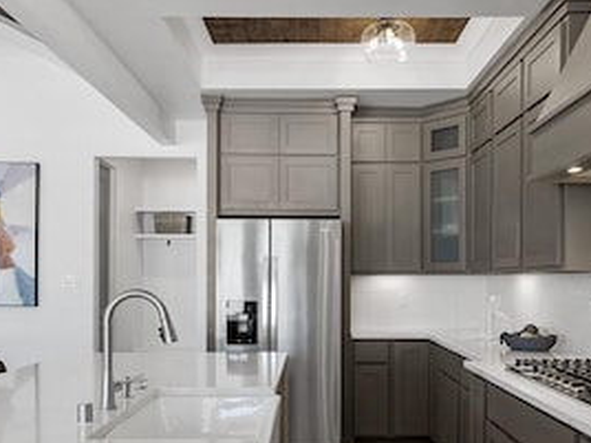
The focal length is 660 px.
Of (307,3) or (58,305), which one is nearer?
(307,3)

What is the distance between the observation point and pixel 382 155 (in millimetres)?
5202

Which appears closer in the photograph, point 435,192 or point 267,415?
point 267,415

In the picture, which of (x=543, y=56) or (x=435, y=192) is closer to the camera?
(x=543, y=56)

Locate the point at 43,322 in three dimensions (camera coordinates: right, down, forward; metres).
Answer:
(-1.97, 0.81, 5.22)

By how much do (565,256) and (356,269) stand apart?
2.25 meters

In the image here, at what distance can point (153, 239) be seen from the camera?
259 inches

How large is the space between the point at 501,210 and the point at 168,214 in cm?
354

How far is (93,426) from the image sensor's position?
1714mm

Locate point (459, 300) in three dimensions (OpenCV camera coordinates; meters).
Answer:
(1.34, 0.66, 5.32)

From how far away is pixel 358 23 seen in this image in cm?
432

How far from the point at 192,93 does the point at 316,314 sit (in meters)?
1.79

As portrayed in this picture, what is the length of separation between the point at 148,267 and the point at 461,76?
3.56 meters

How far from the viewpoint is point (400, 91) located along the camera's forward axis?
4.84 metres

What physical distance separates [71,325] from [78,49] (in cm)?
251

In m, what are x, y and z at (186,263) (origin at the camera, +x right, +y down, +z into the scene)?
(-1.09, 0.44, 6.70)

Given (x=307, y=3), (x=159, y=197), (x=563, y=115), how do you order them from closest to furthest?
1. (x=563, y=115)
2. (x=307, y=3)
3. (x=159, y=197)

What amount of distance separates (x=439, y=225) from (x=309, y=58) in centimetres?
156

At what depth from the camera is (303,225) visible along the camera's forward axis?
4831 millimetres

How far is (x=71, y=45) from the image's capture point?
3363 millimetres

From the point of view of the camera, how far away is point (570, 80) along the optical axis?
2567mm

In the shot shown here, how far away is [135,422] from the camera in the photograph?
1.94 m

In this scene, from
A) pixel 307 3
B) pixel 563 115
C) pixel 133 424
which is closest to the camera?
pixel 133 424
